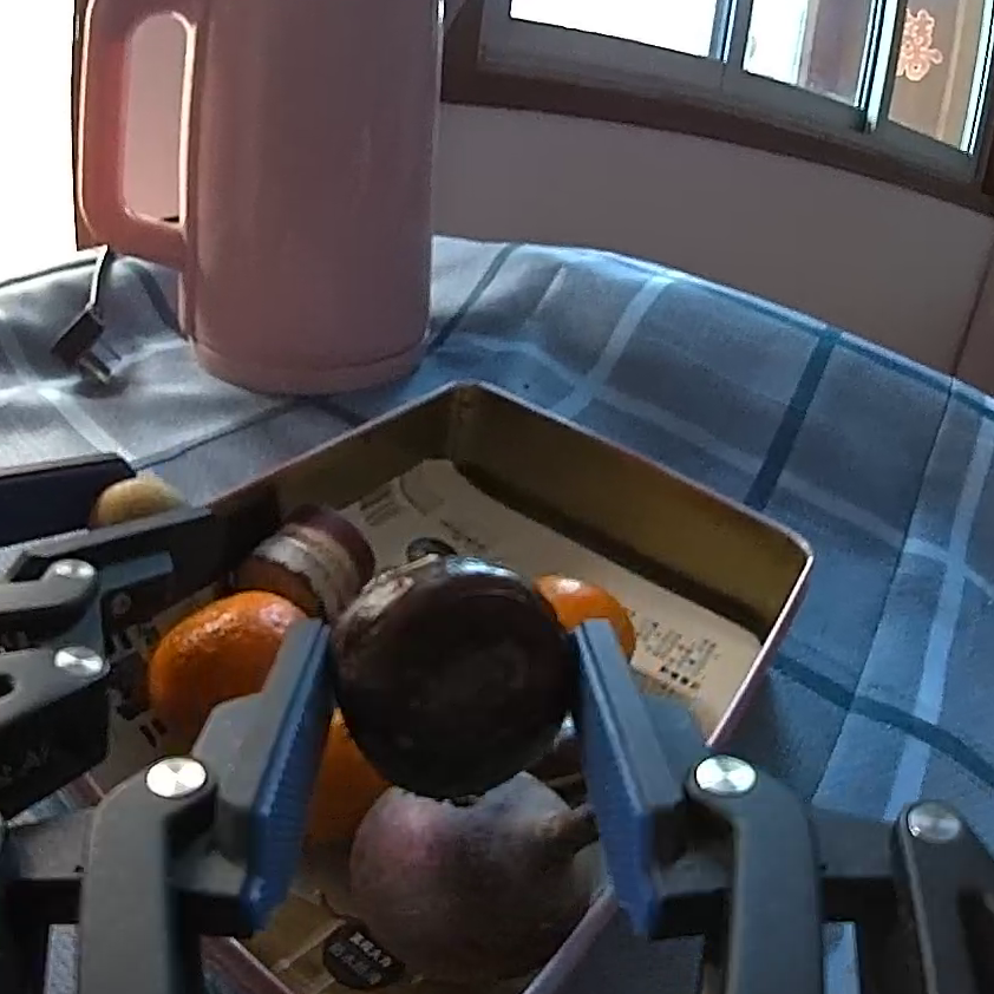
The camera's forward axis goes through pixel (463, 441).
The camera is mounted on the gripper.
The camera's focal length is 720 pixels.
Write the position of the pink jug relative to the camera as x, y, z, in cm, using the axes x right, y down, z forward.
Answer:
(-7.0, -10.1, 33.4)
